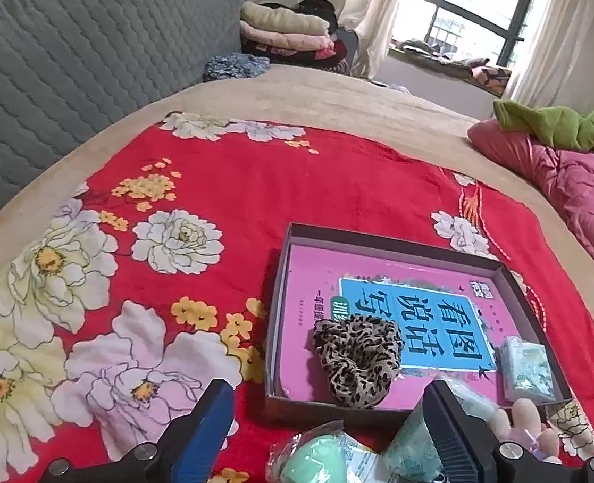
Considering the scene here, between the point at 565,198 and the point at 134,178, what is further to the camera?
the point at 565,198

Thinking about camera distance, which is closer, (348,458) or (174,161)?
(348,458)

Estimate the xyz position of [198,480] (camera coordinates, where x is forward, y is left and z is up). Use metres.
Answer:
(0.070, 0.030, -0.064)

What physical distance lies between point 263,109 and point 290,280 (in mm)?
623

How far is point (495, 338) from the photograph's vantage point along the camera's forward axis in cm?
31.6

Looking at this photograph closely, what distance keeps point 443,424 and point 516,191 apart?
36.62 inches

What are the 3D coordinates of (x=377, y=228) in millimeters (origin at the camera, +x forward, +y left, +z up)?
(453, -112, 19)

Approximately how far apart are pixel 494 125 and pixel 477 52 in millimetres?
2848

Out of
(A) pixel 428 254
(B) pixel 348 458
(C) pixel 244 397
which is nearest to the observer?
(B) pixel 348 458

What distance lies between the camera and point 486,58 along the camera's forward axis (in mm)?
2323

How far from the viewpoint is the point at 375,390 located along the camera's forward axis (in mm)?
197

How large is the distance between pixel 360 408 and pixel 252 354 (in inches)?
4.09

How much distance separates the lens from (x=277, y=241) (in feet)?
1.283

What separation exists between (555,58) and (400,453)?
347.3 cm

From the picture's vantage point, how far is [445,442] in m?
0.078

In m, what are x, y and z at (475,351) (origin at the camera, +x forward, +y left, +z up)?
(0.297, -0.189, -0.112)

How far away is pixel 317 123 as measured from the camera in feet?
2.612

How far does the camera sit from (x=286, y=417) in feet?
0.699

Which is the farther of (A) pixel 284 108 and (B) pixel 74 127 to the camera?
(A) pixel 284 108

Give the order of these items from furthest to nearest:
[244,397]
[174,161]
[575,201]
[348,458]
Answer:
[575,201]
[174,161]
[244,397]
[348,458]

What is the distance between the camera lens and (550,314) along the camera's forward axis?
367 mm

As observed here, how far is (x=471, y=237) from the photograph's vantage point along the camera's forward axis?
0.485 meters

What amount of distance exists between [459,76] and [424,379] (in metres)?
2.989
